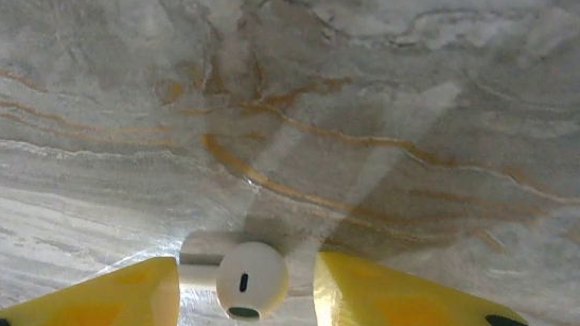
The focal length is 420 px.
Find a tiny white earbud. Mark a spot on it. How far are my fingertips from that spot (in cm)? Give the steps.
Where the fingertips would meet: pixel (246, 274), depth ~ 9.3 cm
Tiny white earbud: pixel (253, 270), depth ~ 8.9 cm
Ahead = object depth - fingertip depth = 8.9 - 9.3 = -0.4 cm
Right of the fingertips ~ 0.1 cm
Down from the fingertips ~ -0.3 cm
Total distance = sqrt(ahead**2 + right**2 + down**2) = sqrt((-0.4)**2 + 0.1**2 + (-0.3)**2) = 0.5 cm
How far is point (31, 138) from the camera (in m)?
0.091
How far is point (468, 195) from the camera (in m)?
0.073
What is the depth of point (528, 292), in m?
0.084
